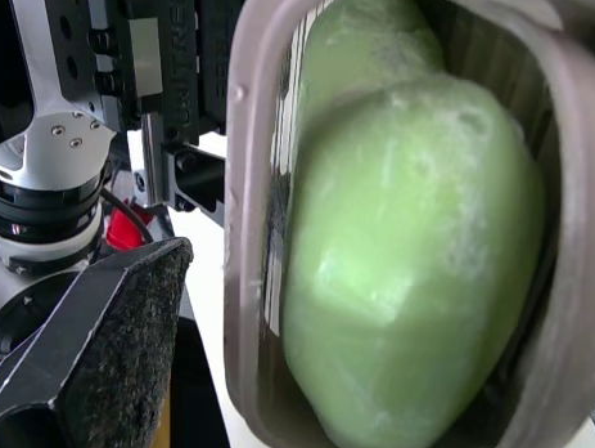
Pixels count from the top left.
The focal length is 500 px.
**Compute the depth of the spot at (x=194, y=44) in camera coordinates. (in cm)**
13.4

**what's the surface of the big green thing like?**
it's smooth and a bit shiny, with some pale whitish patches.

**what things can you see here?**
a container, green lumpy items, a black gripper finger, robot parts

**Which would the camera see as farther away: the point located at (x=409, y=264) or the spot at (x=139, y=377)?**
spot at (x=139, y=377)

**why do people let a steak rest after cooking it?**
so it keeps its juices

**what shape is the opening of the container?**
it's a rectangle with rounded corners.

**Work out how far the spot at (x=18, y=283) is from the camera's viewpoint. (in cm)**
28.2

